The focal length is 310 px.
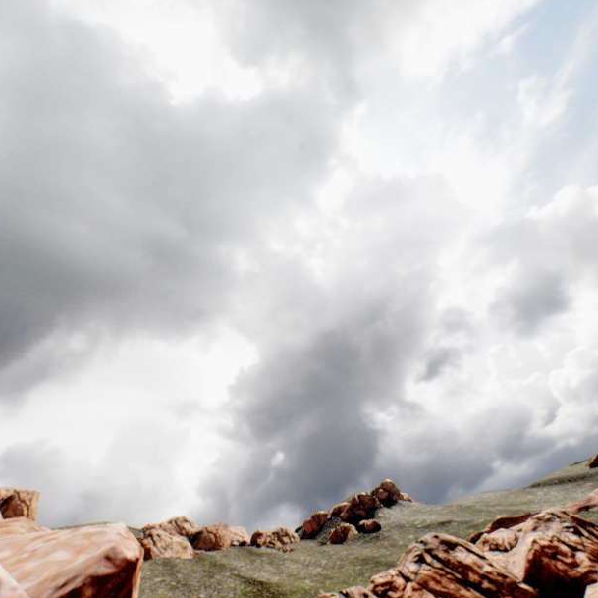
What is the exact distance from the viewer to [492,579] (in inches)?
1280

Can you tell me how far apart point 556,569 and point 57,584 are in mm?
44675

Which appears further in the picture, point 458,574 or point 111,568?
point 458,574

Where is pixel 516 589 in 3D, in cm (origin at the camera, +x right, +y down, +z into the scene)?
(2159, 2879, 3143)

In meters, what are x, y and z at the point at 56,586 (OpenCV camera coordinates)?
(-6.82, 8.08, 9.02)

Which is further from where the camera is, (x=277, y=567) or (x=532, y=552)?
(x=277, y=567)

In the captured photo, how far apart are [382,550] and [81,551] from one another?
68582 mm

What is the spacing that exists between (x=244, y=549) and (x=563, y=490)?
236 feet

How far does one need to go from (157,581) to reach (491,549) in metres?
54.6

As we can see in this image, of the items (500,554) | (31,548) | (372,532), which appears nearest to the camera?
(31,548)

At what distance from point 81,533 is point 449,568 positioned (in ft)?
128

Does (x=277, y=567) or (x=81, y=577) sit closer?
(x=81, y=577)

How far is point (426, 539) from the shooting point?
40.0 meters

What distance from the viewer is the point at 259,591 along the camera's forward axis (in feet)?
158

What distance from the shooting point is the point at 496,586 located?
3189 cm

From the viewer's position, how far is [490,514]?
6722 centimetres

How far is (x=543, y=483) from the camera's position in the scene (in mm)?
79364

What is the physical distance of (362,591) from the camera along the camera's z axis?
96.0 ft

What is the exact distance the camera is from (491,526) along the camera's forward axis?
55.6 metres

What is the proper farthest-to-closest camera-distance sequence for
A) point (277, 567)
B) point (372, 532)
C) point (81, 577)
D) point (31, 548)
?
point (372, 532)
point (277, 567)
point (31, 548)
point (81, 577)

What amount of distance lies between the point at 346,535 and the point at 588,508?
1883 inches

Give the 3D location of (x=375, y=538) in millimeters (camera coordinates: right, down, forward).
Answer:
(16681, 51796, 68765)

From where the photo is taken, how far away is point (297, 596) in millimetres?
44928
